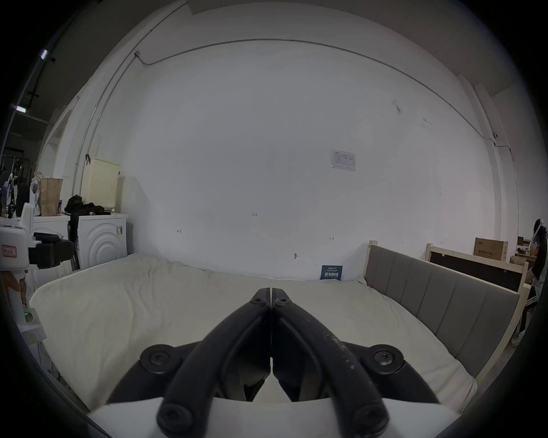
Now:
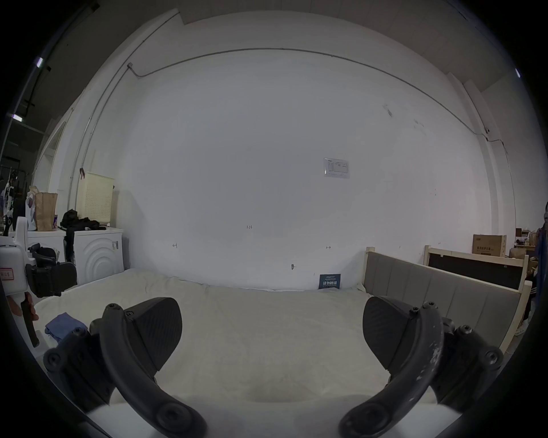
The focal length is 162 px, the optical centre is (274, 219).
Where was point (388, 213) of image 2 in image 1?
[393, 208]
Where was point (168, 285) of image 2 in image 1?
[171, 270]
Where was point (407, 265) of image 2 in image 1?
[409, 260]
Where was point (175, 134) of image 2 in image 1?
[182, 121]
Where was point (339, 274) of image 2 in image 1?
[341, 266]
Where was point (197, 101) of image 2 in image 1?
[205, 89]
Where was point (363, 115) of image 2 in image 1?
[371, 109]
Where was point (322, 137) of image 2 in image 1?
[330, 128]
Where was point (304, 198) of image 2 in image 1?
[309, 189]
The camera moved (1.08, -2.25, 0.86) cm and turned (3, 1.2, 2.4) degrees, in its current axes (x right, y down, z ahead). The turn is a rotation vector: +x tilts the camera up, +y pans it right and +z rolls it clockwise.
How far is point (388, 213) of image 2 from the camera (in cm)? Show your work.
Same point in image 1: (393, 208)
Lens distortion: too large to triangulate
Estimated depth ~ 121.4 cm
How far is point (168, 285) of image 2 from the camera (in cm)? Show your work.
Same point in image 1: (171, 270)
Lens distortion: too large to triangulate
Estimated depth ~ 93.0 cm
